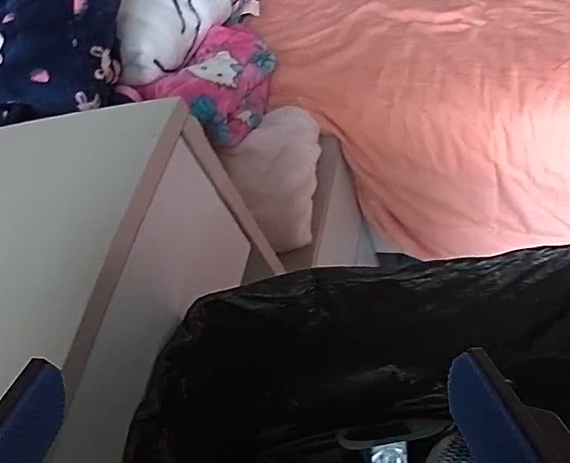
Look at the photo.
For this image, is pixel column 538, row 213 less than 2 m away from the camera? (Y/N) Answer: Y
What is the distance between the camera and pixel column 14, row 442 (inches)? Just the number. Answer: 3.3
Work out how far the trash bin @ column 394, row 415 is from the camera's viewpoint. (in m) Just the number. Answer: 0.439
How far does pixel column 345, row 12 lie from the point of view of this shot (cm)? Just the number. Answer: 84.8
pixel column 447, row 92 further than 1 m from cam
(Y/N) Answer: N
